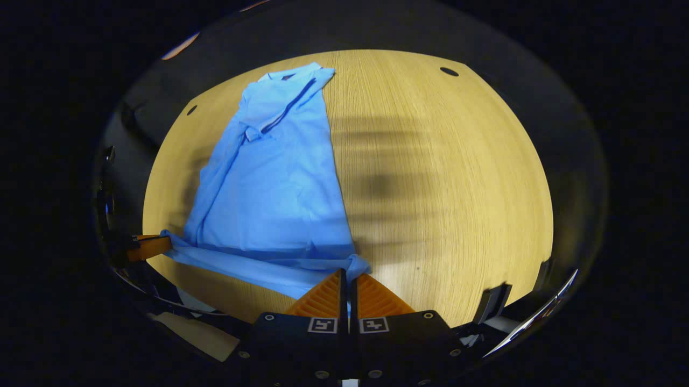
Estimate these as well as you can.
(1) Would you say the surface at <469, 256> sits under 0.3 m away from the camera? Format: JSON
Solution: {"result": true}
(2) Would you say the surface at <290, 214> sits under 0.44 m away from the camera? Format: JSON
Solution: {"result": true}
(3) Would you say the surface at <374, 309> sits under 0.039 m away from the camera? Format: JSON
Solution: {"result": false}
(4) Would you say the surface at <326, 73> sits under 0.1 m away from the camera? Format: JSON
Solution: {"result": false}
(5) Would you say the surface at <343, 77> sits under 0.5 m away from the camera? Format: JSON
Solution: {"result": true}
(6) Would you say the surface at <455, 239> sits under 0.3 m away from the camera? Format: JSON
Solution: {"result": true}
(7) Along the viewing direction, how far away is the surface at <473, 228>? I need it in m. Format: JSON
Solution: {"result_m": 0.168}
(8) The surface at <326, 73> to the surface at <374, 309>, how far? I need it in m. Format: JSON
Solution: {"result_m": 0.425}
